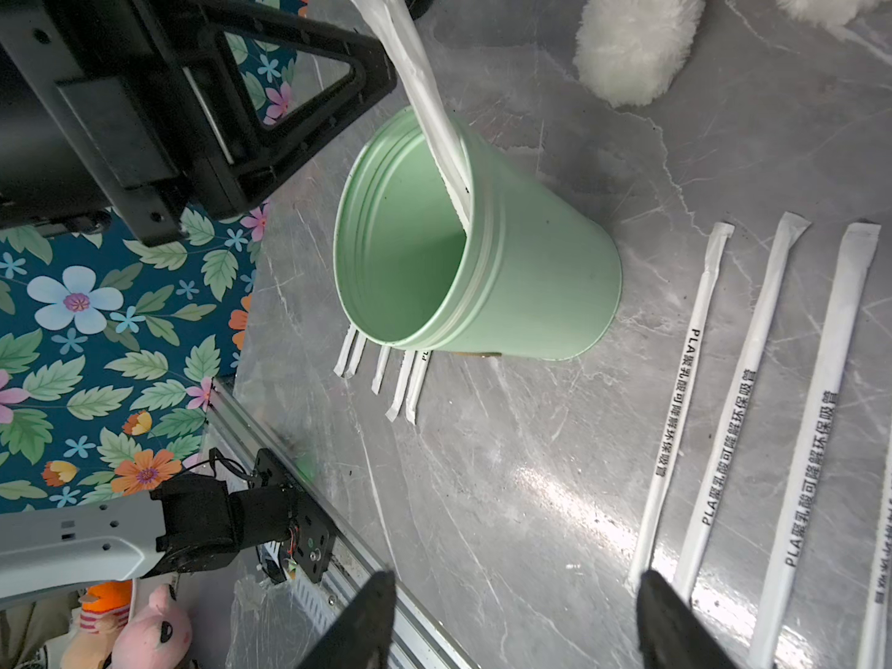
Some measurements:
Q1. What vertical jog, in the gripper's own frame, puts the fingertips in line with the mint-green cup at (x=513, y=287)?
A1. Up: 1.1 inches

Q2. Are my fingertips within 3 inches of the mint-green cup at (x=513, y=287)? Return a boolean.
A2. False

